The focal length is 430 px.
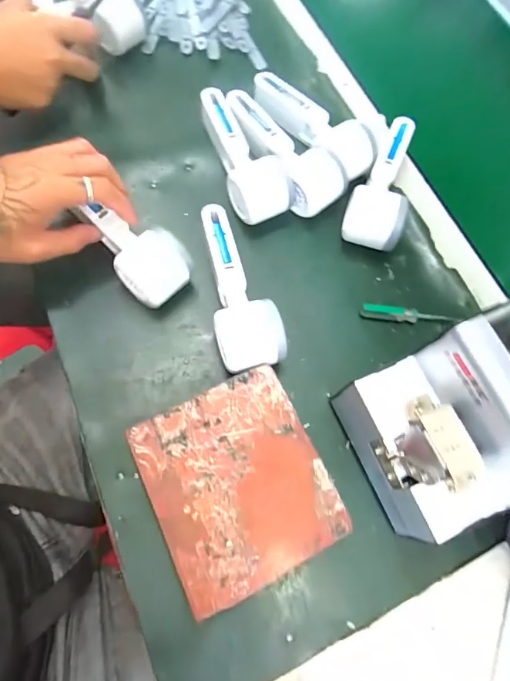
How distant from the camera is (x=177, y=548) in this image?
322 mm

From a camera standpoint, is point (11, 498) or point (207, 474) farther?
point (11, 498)

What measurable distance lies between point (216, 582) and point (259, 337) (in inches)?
7.33

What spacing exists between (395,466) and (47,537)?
37.0cm

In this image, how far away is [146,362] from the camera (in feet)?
1.335

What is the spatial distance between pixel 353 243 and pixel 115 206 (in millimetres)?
244

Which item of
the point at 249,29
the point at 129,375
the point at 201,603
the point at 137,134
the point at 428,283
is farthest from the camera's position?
the point at 249,29

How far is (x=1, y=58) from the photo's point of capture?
0.400 metres

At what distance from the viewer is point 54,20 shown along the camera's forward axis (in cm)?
42.3

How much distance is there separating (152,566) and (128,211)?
29.6 cm

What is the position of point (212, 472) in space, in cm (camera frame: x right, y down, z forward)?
(-3.3, 10.1, 34.1)

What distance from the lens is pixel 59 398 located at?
51.3cm

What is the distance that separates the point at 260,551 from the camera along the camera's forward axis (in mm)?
325

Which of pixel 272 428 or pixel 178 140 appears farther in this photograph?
pixel 178 140

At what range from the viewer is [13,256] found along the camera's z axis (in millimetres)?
338

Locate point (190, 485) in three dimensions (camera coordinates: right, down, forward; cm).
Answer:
(-4.9, 10.9, 33.6)

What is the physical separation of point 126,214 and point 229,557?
0.292m

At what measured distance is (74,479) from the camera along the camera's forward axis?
1.691 ft

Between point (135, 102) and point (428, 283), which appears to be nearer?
point (428, 283)

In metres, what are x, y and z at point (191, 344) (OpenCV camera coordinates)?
(-0.060, 0.003, 0.413)

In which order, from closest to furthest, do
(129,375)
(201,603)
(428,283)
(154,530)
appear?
(201,603) → (154,530) → (129,375) → (428,283)

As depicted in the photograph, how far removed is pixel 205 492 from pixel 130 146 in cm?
39.0

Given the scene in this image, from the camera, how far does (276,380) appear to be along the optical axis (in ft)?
1.205
